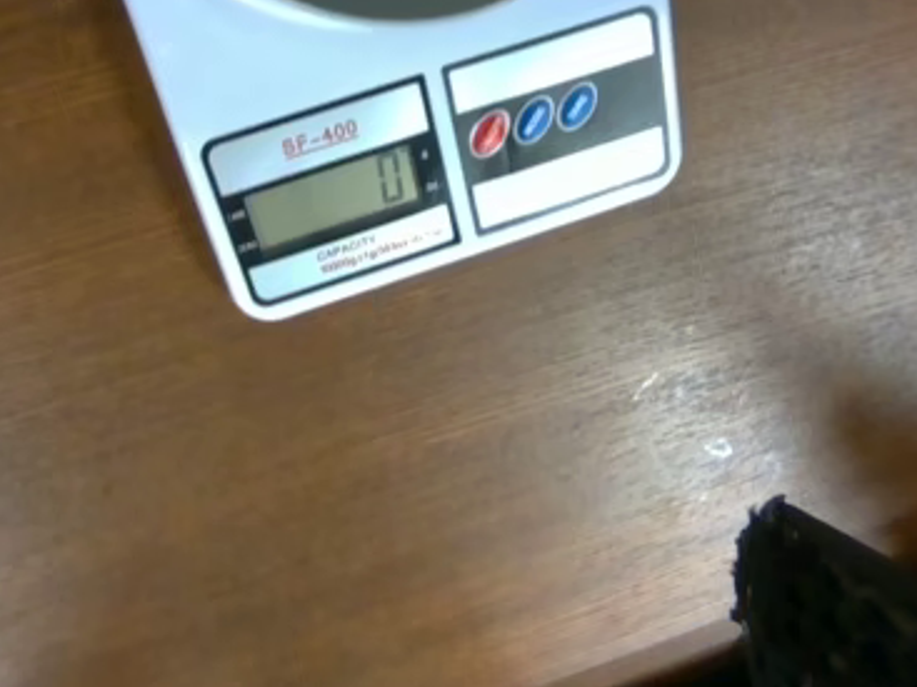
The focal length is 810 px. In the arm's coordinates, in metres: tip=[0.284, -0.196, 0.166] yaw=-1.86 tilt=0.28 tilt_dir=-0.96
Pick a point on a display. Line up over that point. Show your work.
Display: pixel (341, 201)
Going straight down, the gripper lands at: (279, 244)
Error right in the picture ≈ 0.019 m
Error up in the picture ≈ 0.014 m
Picture right, in the arm's axes = (cos(yaw), sin(yaw)) = (cos(-1.86), sin(-1.86)) = (-0.285, -0.958)
Picture up, in the arm's axes = (-sin(yaw), cos(yaw)) = (0.958, -0.285)
Move = error right × picture right + error up × picture up = 0.019 × (-0.285, -0.958) + 0.014 × (0.958, -0.285) = (0.008, -0.022) m
New position = tip + move = (0.284, -0.196) + (0.008, -0.022) = (0.292, -0.218) m
Distance to move = √(0.008² + (-0.022)²) = 0.023 m
Already lined up (within 0.02 m)? 0.023 ≥ 0.02, so no
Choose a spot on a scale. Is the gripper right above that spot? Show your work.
Scale: pixel (173, 78)
Going straight down, the gripper lands at: (279, 244)
Error right in the picture ≈ -0.028 m
Error up in the picture ≈ 0.050 m
Picture right, in the arm's axes = (cos(yaw), sin(yaw)) = (cos(-1.86), sin(-1.86)) = (-0.285, -0.958)
Picture up, in the arm's axes = (-sin(yaw), cos(yaw)) = (0.958, -0.285)
Move = error right × picture right + error up × picture up = -0.028 × (-0.285, -0.958) + 0.050 × (0.958, -0.285) = (0.056, 0.013) m
New position = tip + move = (0.284, -0.196) + (0.056, 0.013) = (0.340, -0.183) m
Distance to move = √(0.056² + 0.013²) = 0.057 m
Lined up (within 0.02 m)? 0.057 ≥ 0.02, so no
